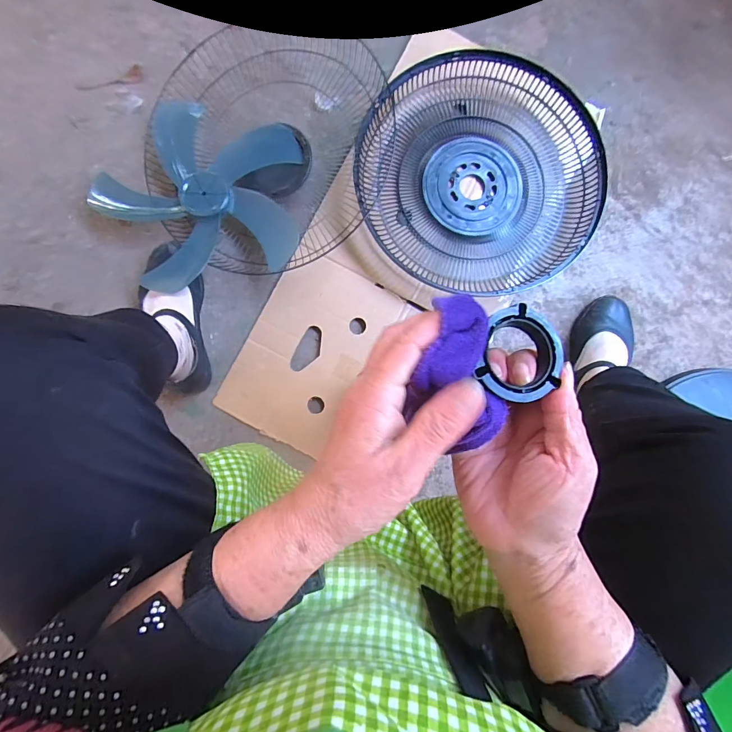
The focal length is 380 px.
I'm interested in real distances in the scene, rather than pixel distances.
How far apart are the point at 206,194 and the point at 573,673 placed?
701 millimetres

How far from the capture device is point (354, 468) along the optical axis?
0.191 metres

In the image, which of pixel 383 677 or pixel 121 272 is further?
pixel 121 272

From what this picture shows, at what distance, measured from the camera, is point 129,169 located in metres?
0.644

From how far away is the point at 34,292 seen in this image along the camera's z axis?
638mm

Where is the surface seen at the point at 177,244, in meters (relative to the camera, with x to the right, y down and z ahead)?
(-0.301, -0.194, 0.606)

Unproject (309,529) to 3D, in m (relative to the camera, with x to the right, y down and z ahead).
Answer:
(-0.030, 0.085, 0.198)

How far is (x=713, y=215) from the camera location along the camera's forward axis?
692mm

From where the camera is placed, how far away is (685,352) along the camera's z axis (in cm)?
67.9

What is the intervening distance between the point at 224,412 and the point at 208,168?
39.7 cm

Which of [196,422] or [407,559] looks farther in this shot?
[196,422]

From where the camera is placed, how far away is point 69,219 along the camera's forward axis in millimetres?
641

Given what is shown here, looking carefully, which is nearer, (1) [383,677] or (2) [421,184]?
(1) [383,677]

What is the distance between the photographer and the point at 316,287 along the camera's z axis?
2.116 ft

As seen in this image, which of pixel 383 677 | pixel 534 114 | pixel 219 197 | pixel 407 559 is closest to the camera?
pixel 383 677

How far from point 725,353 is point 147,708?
91.8cm

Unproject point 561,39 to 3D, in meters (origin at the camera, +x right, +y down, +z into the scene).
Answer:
(0.360, -0.603, 0.702)

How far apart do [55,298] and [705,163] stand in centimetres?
118.1

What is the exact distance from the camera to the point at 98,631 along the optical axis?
201mm

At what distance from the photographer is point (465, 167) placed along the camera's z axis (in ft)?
2.180

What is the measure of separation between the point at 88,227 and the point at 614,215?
92.6cm

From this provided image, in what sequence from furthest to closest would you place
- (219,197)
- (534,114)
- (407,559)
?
1. (534,114)
2. (219,197)
3. (407,559)

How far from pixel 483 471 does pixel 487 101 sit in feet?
2.297
